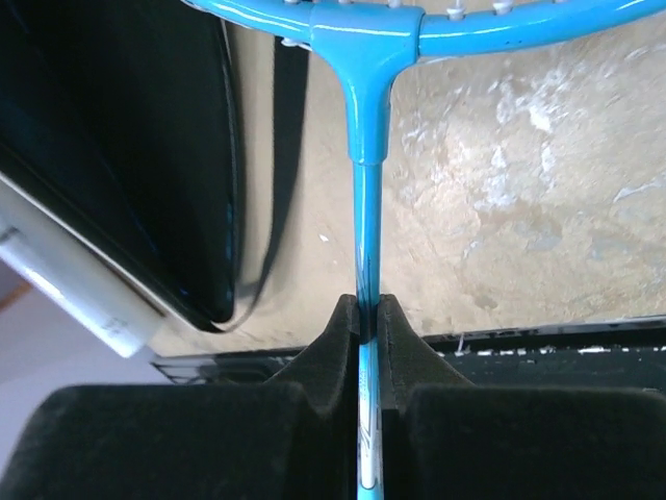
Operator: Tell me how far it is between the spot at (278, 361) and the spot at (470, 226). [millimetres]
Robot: About 326 mm.
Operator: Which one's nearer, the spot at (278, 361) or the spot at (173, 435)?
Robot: The spot at (173, 435).
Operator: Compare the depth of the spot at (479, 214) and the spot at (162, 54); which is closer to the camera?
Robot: The spot at (479, 214).
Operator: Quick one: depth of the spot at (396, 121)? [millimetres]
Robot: About 202 mm.
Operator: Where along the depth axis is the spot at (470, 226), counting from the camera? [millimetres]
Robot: About 220 mm.
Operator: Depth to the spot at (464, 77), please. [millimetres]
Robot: About 171 mm.
